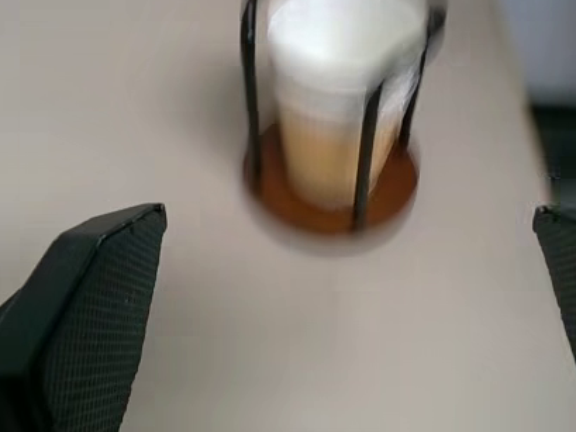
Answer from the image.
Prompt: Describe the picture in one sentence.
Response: A blurry view from a gripper with dark fingers at the sides shows a white and tan cup-like object standing in a holder with a reddish-brown base and black uprights on a pale surface.

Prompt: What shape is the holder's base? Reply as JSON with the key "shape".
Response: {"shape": "round"}

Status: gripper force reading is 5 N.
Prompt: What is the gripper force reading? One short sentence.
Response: The gripper force reading is 5 N.

Prompt: Camera-wise, point (x=309, y=92) or point (x=279, y=228), which is closer?
Response: The closer one is point (x=309, y=92).

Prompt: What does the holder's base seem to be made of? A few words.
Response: Possibly wood

Prompt: Please tell me the depth of the holder seen at (x=310, y=214) as seen from the camera.
Response: Estimated at 0.318 meters.

Prompt: how about point (x=133, y=293), is it farther than 0.2 meters from the camera
(Y/N)
Response: N

